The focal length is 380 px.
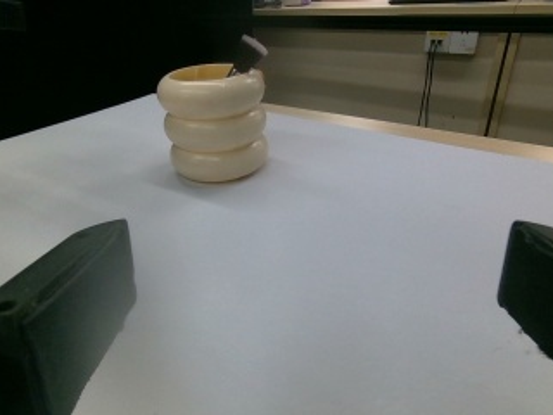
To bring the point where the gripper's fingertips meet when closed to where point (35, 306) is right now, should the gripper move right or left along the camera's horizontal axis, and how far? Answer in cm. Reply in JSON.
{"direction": "left", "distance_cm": 4.7}

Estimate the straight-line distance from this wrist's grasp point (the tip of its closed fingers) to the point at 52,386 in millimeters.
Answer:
73

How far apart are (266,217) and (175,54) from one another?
1044 mm

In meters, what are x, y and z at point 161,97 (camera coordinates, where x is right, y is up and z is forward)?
(-0.105, 0.101, 0.344)

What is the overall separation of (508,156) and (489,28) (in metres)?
0.741

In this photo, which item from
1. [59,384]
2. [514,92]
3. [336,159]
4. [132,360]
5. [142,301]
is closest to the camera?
[59,384]

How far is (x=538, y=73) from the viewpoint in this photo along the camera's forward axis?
4.022ft

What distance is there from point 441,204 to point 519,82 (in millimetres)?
1251

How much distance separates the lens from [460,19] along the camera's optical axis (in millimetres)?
967

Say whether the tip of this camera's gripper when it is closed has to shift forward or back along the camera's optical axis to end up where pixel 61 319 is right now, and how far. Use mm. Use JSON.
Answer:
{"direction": "back", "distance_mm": 51}

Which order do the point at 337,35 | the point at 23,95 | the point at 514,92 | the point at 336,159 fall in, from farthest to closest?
1. the point at 337,35
2. the point at 514,92
3. the point at 23,95
4. the point at 336,159

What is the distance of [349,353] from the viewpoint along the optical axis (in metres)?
0.197

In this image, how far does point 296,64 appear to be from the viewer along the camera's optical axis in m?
1.702

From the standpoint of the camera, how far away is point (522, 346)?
0.192 m

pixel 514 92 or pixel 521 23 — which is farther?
pixel 514 92

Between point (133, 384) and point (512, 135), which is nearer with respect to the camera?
point (133, 384)

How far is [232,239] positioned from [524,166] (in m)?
0.296

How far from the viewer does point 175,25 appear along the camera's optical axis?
1154mm

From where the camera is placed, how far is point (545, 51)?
3.902ft

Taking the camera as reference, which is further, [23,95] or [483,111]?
[483,111]

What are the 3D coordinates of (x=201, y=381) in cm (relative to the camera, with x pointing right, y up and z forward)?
(-3.8, -8.7, 18.9)

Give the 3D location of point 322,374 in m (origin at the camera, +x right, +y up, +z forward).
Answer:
(0.023, -0.084, 0.188)

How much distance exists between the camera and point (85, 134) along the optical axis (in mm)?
532

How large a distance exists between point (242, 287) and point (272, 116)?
13.94 inches

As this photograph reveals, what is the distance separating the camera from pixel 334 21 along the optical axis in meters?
1.213

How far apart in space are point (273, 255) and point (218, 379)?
0.102m

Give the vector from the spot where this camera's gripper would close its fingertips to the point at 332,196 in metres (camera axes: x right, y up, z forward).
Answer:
(0.041, 0.017, 0.229)
